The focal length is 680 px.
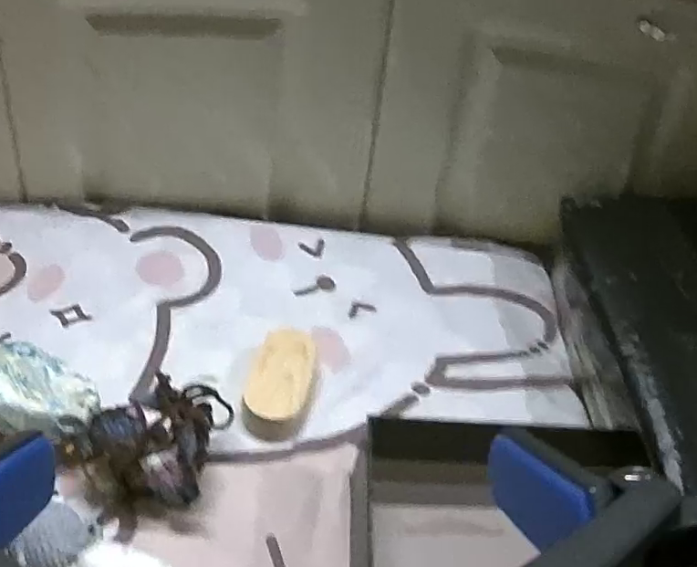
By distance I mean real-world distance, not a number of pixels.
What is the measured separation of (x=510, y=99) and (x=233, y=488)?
40.1 centimetres

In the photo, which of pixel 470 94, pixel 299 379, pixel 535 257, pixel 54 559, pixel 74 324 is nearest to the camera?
pixel 54 559

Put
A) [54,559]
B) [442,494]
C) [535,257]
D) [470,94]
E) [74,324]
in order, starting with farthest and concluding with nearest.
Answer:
[535,257] > [470,94] > [74,324] > [442,494] > [54,559]

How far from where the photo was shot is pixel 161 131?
604 millimetres

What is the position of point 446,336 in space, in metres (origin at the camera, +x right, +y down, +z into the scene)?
(0.084, 0.045, 0.580)

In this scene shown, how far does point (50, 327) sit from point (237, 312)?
16.0cm

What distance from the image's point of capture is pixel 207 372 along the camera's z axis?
51.7 cm

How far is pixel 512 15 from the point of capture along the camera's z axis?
52.7cm

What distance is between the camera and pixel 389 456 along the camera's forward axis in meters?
0.44

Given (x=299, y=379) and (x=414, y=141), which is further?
(x=414, y=141)

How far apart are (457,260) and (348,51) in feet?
0.75

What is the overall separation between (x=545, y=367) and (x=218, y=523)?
0.30 meters

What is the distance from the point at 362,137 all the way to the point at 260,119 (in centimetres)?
9.4

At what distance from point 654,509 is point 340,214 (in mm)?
597

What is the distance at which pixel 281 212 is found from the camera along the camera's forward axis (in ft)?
2.19

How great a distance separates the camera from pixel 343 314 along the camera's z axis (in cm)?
58.6

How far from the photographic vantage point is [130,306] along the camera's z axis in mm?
560

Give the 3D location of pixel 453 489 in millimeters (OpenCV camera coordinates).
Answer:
(75, 144, 458)

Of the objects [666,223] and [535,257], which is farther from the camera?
[535,257]

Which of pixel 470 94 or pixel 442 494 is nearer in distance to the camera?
pixel 442 494

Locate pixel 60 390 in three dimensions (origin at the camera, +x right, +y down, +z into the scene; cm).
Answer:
(-19.6, 7.5, 43.3)

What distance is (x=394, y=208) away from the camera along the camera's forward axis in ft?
2.17

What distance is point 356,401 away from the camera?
1.682 ft
